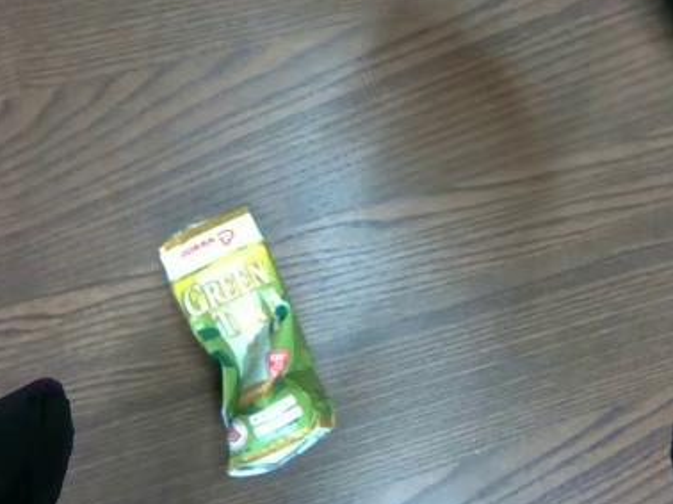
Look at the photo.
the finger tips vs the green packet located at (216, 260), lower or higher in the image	Lower
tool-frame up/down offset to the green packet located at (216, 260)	9 cm down
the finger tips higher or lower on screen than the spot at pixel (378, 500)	Higher
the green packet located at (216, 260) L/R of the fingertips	Left
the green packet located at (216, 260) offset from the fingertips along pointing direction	19 cm
